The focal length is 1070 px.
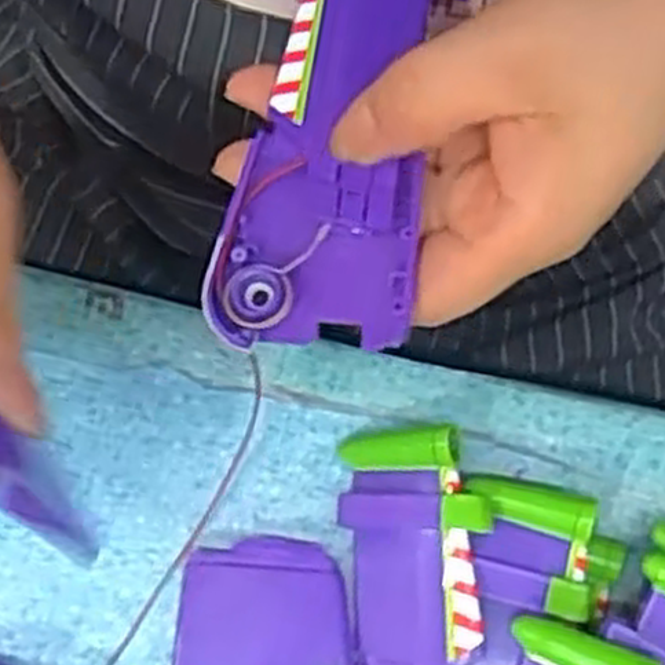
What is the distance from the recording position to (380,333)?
0.900 feet

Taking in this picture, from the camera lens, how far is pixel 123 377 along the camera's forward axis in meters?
0.33

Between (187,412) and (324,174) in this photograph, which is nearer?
(324,174)

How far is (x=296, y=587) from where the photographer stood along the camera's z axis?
0.31 metres

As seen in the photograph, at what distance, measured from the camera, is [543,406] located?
333mm

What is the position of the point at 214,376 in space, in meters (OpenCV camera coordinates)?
(-0.037, 0.013, 0.333)

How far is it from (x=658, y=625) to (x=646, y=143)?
0.13 meters

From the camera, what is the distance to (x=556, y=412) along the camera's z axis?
33.3 cm

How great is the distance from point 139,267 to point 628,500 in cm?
24.5

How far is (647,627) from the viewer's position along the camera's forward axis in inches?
11.37

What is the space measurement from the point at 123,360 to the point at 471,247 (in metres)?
0.13

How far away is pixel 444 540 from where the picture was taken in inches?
11.92

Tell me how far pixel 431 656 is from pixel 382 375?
0.275 ft

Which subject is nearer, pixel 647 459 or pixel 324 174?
pixel 324 174

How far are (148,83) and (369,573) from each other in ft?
0.60

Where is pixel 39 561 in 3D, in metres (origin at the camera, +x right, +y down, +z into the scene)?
(-0.087, 0.068, 0.323)

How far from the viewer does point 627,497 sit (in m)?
0.33

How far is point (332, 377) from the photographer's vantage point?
333mm

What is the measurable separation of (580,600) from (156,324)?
0.495ft

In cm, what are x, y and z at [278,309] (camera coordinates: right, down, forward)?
(-1.4, -0.6, 27.5)
